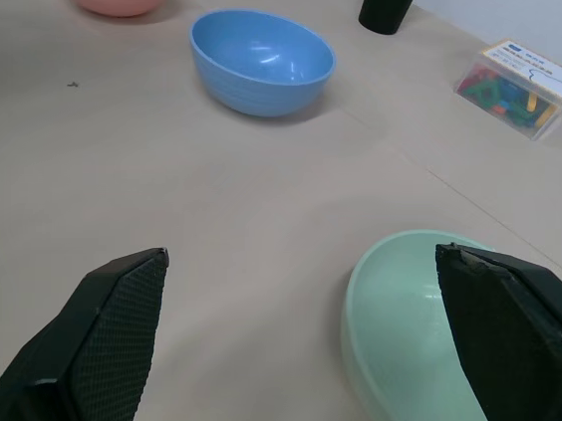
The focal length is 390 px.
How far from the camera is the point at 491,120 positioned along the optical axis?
48.6 cm

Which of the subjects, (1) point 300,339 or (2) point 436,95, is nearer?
(1) point 300,339

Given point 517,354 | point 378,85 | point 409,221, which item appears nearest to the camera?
point 517,354

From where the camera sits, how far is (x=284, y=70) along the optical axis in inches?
15.73

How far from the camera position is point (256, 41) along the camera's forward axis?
0.392m

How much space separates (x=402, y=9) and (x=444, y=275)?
0.548m

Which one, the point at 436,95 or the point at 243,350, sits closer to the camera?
the point at 243,350

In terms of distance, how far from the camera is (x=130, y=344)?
0.076 meters

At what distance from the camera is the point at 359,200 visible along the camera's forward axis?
33.0 centimetres

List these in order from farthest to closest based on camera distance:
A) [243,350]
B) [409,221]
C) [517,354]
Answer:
[409,221], [243,350], [517,354]

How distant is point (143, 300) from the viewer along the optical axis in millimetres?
84

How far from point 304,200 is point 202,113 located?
12.6 centimetres

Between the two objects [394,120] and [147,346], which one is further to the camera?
[394,120]

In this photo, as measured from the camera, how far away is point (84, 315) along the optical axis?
0.064 meters

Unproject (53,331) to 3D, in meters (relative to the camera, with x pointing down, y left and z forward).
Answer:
(0.020, 0.037, 0.062)

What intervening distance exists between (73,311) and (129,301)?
12mm

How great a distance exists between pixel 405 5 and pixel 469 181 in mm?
294

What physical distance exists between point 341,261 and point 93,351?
0.757ft

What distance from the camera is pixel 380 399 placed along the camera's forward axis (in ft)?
0.581

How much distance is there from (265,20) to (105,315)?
0.384 metres

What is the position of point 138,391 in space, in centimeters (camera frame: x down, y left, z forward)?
(3.7, 2.9, 7.9)

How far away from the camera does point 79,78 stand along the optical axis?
34.8cm

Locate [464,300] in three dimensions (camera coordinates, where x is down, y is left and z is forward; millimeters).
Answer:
(20, -40, 87)
